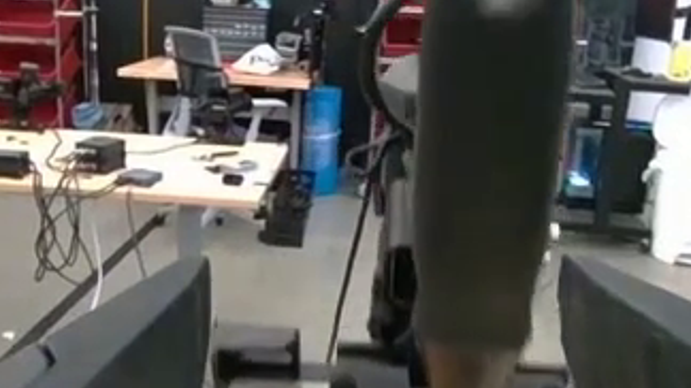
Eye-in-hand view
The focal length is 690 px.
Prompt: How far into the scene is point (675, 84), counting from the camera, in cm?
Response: 373.4 centimeters.

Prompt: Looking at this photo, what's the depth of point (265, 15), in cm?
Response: 499.1 centimeters.

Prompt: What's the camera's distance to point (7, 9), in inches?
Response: 191.7 inches.

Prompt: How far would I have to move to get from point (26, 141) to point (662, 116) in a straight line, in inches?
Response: 125.0 inches.

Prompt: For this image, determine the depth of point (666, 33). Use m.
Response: 3.809 meters.

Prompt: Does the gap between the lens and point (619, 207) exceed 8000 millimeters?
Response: No.

